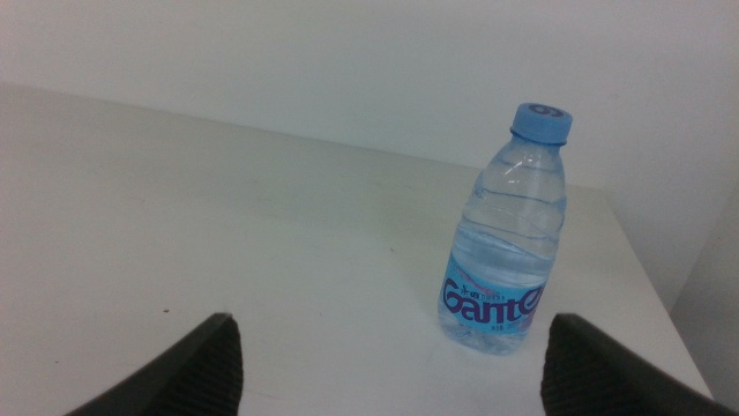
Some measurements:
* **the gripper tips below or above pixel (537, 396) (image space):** above
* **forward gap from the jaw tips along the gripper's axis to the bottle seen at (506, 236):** 0.190 m
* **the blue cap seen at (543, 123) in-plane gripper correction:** right by 0.089 m; up by 0.014 m
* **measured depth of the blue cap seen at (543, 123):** 0.290 m
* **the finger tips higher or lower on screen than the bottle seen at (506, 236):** lower
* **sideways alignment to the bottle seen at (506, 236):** right by 0.075 m
